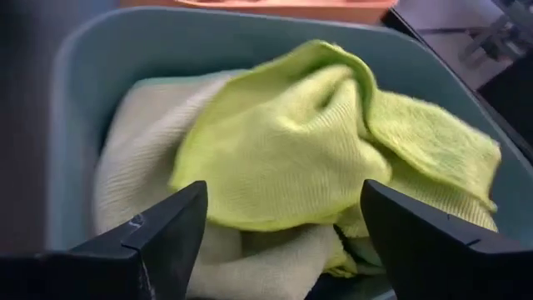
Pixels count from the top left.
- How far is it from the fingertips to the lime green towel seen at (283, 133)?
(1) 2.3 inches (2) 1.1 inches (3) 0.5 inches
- 2
